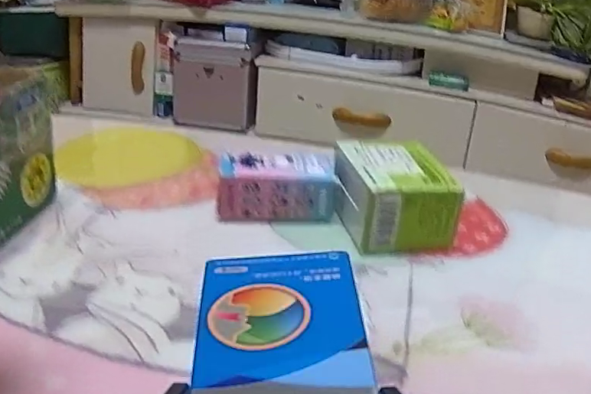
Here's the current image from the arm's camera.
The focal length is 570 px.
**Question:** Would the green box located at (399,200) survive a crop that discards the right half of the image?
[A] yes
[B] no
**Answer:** [B] no

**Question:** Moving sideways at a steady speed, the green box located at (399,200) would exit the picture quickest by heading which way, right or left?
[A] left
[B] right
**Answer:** [B] right

